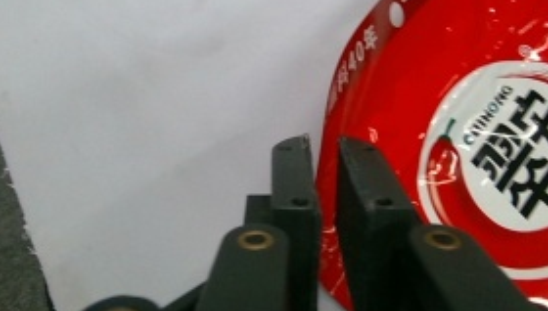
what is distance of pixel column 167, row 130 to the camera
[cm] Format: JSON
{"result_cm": 14.1}
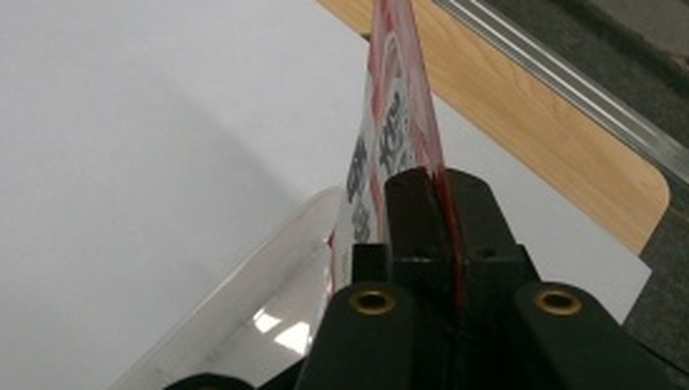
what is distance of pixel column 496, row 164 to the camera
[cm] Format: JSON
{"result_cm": 37.8}
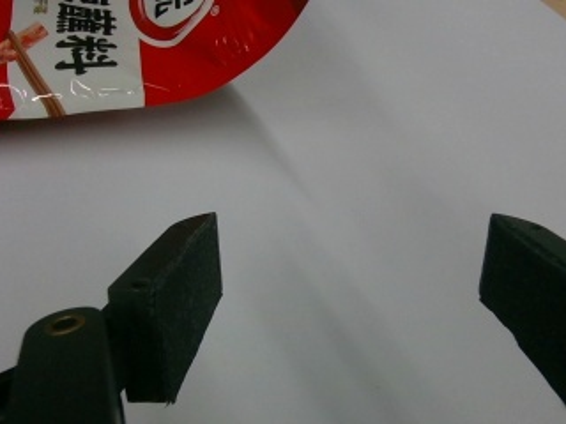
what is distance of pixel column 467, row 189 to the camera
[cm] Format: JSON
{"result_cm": 21.0}
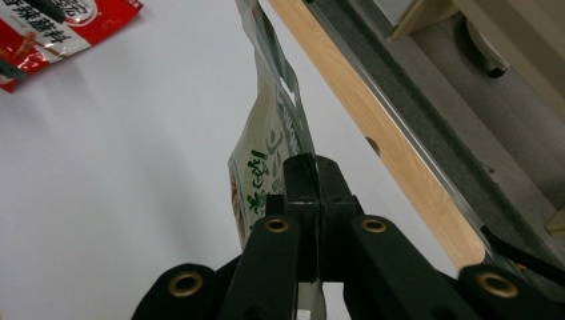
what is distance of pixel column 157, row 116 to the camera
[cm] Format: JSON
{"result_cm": 40.2}
